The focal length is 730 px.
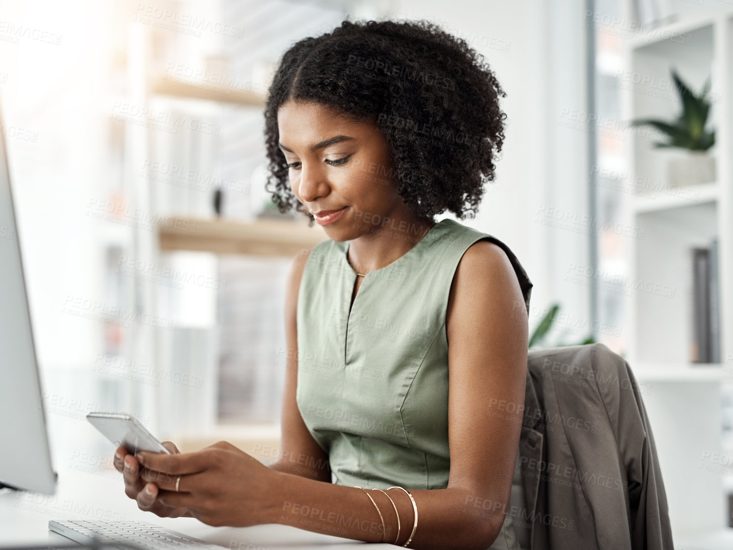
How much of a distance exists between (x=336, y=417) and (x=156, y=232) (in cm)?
142

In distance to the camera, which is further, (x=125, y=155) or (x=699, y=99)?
(x=125, y=155)

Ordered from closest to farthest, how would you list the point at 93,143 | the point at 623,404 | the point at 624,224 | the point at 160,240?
the point at 623,404, the point at 624,224, the point at 160,240, the point at 93,143

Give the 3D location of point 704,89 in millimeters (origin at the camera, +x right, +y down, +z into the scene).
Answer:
(810, -445, 1770)

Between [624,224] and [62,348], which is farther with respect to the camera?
[62,348]

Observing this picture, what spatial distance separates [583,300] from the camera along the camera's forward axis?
247 cm

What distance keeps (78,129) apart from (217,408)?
4.14 feet

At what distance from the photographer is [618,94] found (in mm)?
2400

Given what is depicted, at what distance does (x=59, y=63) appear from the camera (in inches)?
113

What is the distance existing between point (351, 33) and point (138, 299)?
1593 mm

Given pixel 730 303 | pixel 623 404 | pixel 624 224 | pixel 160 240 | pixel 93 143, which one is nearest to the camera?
pixel 623 404

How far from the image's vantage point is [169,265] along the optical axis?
2.75 metres

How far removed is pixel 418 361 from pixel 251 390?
2.18 m

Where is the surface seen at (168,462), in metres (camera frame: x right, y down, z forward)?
(-0.19, 0.18, 0.71)

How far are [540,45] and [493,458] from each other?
1887 millimetres

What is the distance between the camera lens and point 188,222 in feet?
7.70

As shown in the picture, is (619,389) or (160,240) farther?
(160,240)

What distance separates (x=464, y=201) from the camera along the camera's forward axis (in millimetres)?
1211

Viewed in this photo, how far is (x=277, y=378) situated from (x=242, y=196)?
792mm

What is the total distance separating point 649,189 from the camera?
1.85 m

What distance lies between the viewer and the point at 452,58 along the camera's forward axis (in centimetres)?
116

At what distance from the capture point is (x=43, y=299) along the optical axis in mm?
2872

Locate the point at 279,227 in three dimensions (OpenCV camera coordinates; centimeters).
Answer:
(-30, -16, 251)
